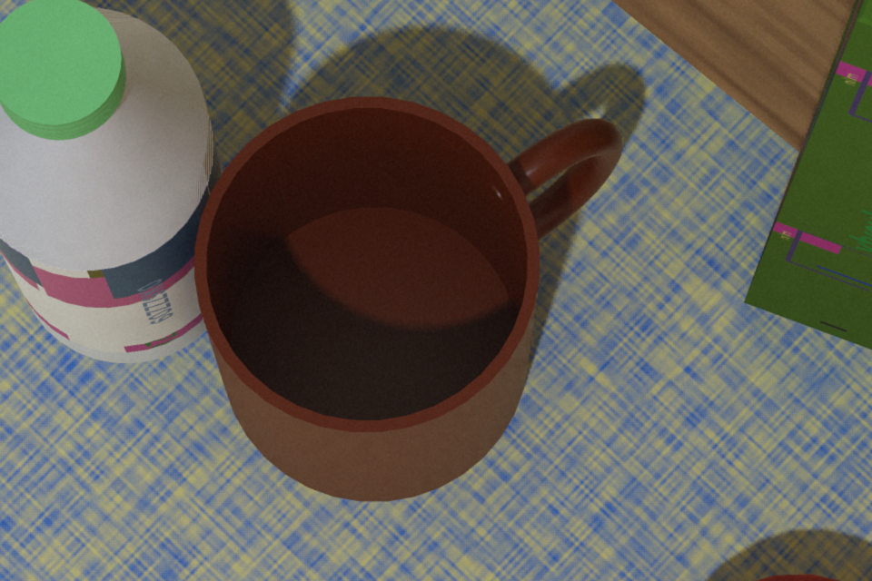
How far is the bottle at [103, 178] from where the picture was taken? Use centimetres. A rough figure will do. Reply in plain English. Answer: The z-distance from the camera to the bottle at [103, 178] is 79cm.
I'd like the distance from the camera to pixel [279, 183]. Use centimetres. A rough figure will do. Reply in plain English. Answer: In this image, the depth of pixel [279, 183] is roughly 89cm.
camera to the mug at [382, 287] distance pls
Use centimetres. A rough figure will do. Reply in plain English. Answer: Measured from the camera, the mug at [382, 287] is 94cm away.
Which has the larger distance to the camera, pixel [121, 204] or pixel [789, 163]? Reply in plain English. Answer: Measured from the camera, the farther of pixel [121, 204] and pixel [789, 163] is pixel [789, 163].
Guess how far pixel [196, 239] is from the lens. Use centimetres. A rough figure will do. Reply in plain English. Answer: Pixel [196, 239] appears at a camera distance of 84cm.
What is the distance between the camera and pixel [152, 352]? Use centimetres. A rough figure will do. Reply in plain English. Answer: The depth of pixel [152, 352] is 93cm.
